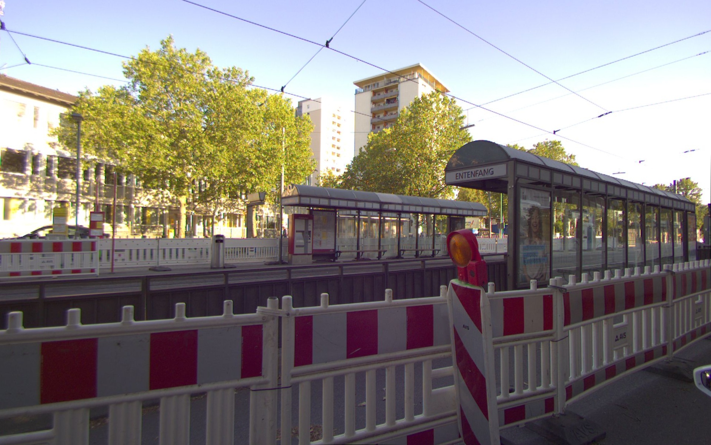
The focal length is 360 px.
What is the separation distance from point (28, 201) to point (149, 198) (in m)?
10.1

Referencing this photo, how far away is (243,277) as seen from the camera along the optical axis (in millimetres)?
10999

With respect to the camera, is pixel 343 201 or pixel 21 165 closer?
pixel 343 201

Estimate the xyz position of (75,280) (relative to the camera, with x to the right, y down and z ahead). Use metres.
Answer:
(-2.30, 0.43, 2.96)

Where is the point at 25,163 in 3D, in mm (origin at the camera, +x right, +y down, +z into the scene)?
(-27411, -4870, 30024)

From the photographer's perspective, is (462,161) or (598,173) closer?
(462,161)

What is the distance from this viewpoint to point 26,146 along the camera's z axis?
3001 centimetres

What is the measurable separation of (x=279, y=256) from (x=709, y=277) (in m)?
12.8

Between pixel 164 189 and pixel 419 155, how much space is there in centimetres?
2690

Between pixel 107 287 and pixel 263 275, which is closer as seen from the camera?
pixel 107 287

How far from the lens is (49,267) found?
9368 millimetres

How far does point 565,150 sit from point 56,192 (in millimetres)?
74485

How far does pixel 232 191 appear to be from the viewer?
41259 mm

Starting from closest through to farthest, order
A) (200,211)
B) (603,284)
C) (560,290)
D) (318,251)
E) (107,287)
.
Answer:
(603,284)
(560,290)
(107,287)
(318,251)
(200,211)

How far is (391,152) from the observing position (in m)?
54.6

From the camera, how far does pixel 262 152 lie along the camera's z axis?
34242mm

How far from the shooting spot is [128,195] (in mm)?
37189

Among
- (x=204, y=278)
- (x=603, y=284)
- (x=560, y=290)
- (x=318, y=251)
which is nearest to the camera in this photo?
(x=603, y=284)

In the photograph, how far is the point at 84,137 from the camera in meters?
25.4

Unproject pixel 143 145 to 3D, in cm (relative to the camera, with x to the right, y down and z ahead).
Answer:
(-1667, -593, 2828)

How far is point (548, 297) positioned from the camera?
7.42 metres

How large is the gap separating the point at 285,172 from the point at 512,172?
35971mm

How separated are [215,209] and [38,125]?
55.4 ft
